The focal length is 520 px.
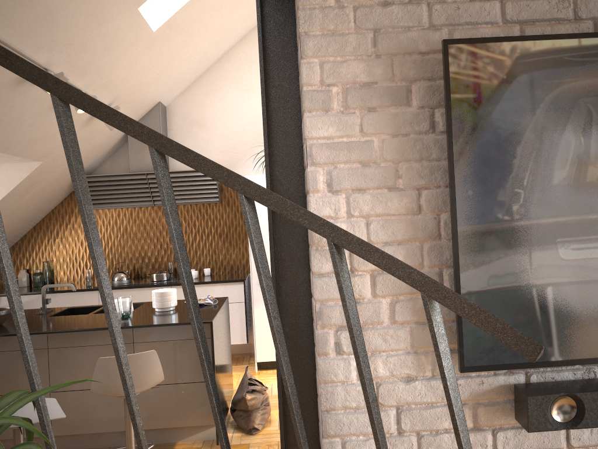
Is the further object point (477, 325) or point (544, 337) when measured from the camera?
point (544, 337)

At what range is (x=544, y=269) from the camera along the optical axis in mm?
1307

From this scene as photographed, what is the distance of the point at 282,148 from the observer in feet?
5.01

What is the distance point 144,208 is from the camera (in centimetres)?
603

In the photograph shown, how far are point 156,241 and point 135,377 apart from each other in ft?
10.8

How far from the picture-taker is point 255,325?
527 cm

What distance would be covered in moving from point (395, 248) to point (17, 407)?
93 centimetres

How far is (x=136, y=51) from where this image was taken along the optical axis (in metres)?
4.39

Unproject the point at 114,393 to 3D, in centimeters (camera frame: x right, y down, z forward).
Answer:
(-101, 105, 285)

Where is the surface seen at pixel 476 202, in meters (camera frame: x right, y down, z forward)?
(0.45, 0.00, 1.30)

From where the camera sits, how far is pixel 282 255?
59.8 inches

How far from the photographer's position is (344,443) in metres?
1.35

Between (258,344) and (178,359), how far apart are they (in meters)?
1.66

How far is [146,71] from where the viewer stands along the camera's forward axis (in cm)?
486

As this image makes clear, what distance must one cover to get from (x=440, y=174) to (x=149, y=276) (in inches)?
204

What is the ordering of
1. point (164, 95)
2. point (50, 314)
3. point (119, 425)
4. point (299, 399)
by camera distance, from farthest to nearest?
point (164, 95)
point (50, 314)
point (119, 425)
point (299, 399)

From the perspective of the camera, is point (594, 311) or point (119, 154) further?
point (119, 154)

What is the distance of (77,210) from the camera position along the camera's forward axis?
601 cm

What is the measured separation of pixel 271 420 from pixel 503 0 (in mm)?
3516

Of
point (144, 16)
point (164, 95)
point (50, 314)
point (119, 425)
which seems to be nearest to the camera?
point (119, 425)

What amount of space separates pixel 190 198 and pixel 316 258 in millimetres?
4803

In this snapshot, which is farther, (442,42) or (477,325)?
(442,42)

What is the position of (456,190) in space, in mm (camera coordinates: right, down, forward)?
(396, -29, 1297)
